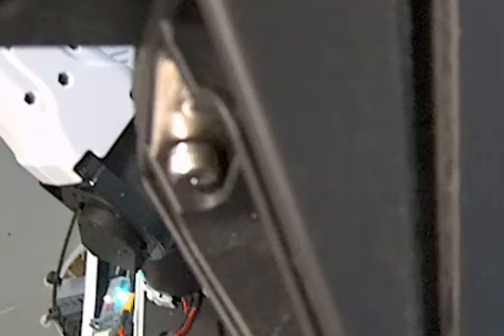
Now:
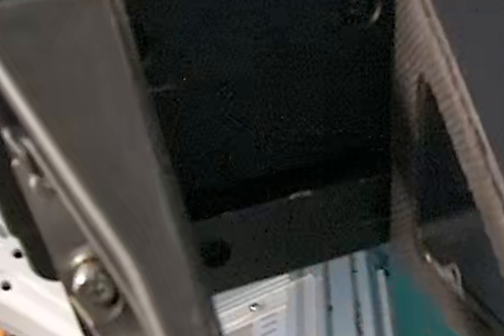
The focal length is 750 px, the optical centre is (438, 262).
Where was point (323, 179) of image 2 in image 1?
moved
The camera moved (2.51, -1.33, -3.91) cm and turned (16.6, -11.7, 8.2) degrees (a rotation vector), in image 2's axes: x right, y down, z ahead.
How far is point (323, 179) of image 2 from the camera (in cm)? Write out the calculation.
Match in image 1: it moved, so can't triangulate
Depth ≈ 14.9 cm
